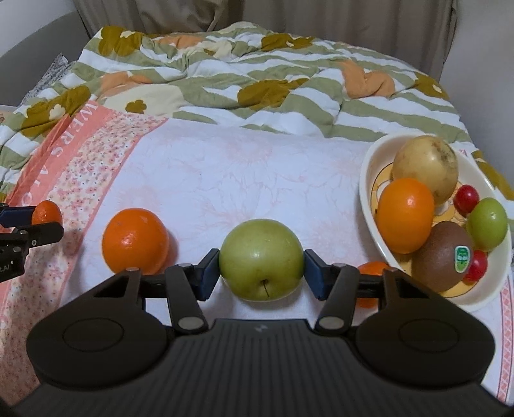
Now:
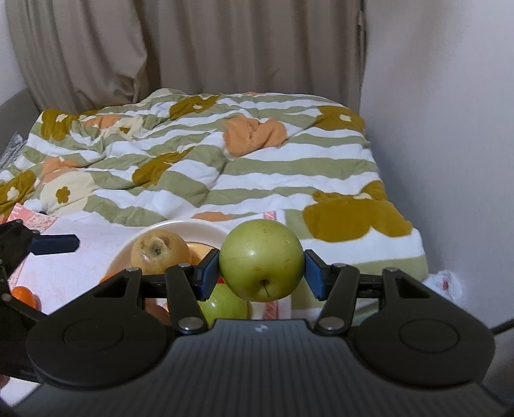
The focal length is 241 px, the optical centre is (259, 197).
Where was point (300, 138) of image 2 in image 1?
[407, 96]
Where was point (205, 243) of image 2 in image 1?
hidden
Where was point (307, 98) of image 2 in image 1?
[399, 62]
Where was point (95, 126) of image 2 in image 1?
[172, 44]
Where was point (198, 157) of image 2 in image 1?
[321, 88]
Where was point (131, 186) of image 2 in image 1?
[233, 106]
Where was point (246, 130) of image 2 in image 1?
[361, 74]
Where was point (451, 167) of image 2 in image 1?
out of view
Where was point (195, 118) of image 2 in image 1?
[292, 53]
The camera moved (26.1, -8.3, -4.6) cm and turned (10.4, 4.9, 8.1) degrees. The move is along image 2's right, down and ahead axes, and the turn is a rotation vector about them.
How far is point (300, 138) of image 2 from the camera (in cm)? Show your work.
Match in image 1: (407, 96)
Lens distortion: too large to triangulate
Estimated depth ≈ 79.6 cm
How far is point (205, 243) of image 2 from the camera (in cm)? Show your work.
Match in image 1: hidden, so can't triangulate
Estimated depth ≈ 30.0 cm
